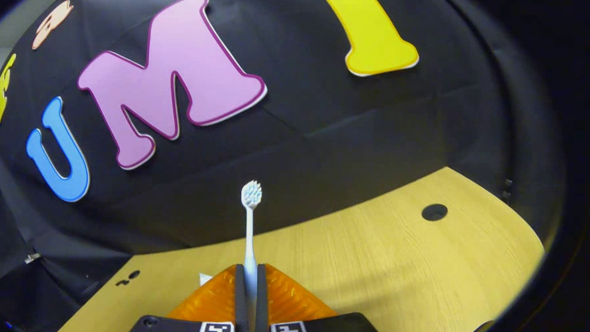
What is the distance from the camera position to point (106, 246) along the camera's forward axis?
494mm

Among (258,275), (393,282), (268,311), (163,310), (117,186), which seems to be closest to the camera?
(268,311)

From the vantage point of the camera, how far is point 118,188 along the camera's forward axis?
0.376 metres

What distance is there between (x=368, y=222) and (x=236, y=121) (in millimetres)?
332

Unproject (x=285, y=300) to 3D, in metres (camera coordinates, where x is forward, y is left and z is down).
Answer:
(0.089, 0.000, 0.077)

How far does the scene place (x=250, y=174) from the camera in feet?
1.319

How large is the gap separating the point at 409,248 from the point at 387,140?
0.230m

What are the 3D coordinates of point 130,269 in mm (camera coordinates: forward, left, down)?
(475, 538, 410)

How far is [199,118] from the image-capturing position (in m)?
0.339

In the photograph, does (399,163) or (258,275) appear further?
(399,163)

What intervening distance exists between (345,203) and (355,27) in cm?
40.8

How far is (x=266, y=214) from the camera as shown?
45.8 centimetres

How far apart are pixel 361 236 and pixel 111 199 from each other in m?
0.598

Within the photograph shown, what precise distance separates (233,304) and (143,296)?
1.716 feet

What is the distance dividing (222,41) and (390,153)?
39.7cm

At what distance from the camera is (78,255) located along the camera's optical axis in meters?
0.422

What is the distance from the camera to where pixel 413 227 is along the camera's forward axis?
1.070 ft

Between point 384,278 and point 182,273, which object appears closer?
point 384,278

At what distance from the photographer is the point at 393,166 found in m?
0.426

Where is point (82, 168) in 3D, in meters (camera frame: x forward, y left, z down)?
(0.328, 0.518, 0.002)

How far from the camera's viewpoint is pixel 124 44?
250 mm

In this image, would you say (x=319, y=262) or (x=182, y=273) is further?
(x=182, y=273)

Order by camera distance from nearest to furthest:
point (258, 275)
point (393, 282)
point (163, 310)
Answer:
point (258, 275) → point (393, 282) → point (163, 310)
